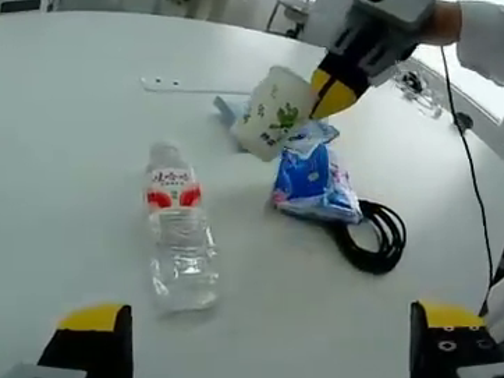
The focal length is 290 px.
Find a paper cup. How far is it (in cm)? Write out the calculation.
Position in the image: (281, 101)
Edges: (250, 151), (299, 77)
Apparent size = √((299 - 250)² + (151 - 77)²) = 89 px
Physical size ≈ 8.6 cm
Depth = focal length × physical size / apparent size = 290 × 8.6 / 89 = 28.0 cm
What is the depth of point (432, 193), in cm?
56.1
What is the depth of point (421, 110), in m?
1.205
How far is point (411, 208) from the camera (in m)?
0.476
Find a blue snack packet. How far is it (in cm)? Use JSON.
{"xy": [306, 168], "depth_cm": 41.6}
